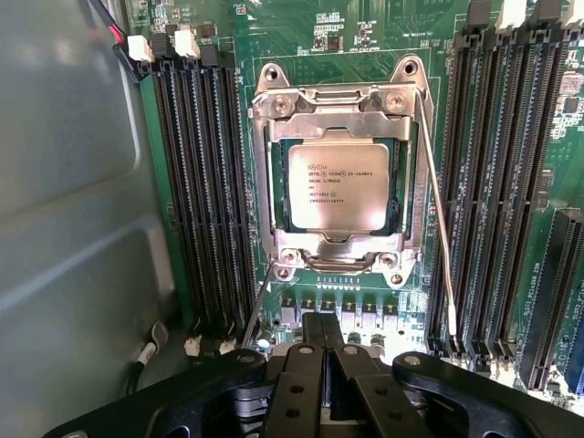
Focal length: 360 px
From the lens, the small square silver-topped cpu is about 16 cm away.
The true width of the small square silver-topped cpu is 4 cm.
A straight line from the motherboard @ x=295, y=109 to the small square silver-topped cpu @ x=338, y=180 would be 3 cm long.
